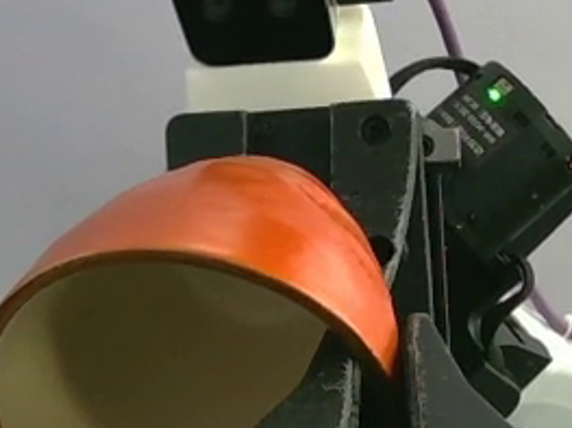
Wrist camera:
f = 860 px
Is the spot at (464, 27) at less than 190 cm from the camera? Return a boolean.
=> true
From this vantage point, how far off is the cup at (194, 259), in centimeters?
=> ~11.6 cm
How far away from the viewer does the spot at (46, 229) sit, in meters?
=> ~0.881 m
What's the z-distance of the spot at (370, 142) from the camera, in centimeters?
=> ~21.6 cm
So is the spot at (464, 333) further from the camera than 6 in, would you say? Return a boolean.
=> true
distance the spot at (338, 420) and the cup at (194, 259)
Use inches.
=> ~1.2 in
